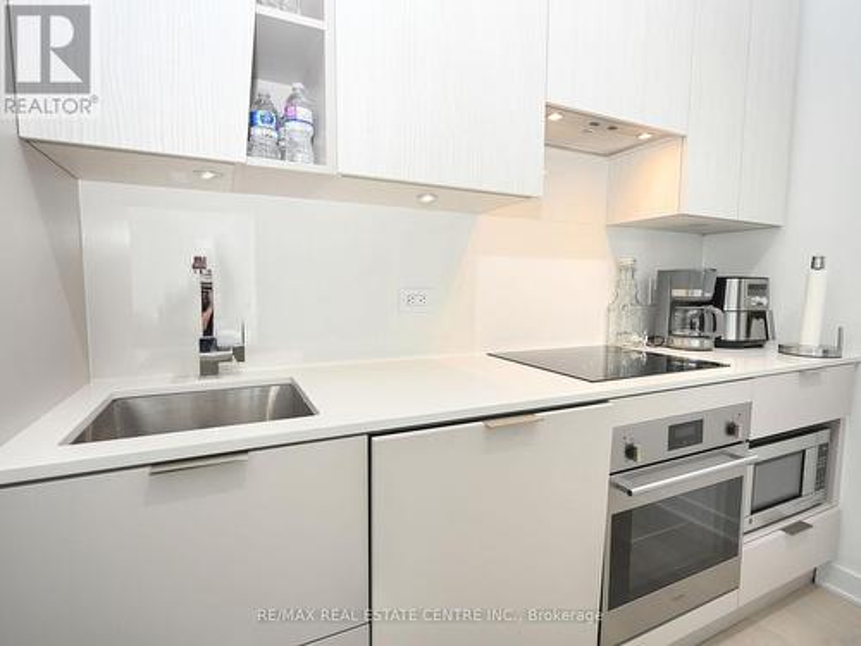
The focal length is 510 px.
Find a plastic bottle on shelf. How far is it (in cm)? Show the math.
Position in the image: (297, 128)
Endpoints: (297, 162), (298, 83)
Size in pixels = √((298 - 297)² + (162 - 83)²) = 79 px
Real size ≈ 17.6 cm
Distance from the camera = focal length × real size / size in pixels = 510 × 17.6 / 79 = 113.6 cm
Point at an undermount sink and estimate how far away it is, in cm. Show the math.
Position in the image: (195, 410)
Endpoints: (71, 441), (305, 398)
Size in pixels = √((305 - 71)² + (441 - 398)²) = 238 px
Real size ≈ 55.9 cm
Distance from the camera = focal length × real size / size in pixels = 510 × 55.9 / 238 = 119.8 cm
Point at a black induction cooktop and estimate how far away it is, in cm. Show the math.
Position in the image: (605, 362)
Endpoints: (491, 355), (725, 366)
Size in pixels = √((725 - 491)² + (366 - 355)²) = 234 px
Real size ≈ 68.4 cm
Distance from the camera = focal length × real size / size in pixels = 510 × 68.4 / 234 = 149.1 cm
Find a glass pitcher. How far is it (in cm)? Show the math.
Position in the image: (627, 310)
Endpoints: (625, 259), (627, 347)
Size in pixels = √((627 - 625)² + (347 - 259)²) = 88 px
Real size ≈ 32.3 cm
Distance from the camera = focal length × real size / size in pixels = 510 × 32.3 / 88 = 187.2 cm
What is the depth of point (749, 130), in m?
1.674
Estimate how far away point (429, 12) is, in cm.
115.7
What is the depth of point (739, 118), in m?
1.644
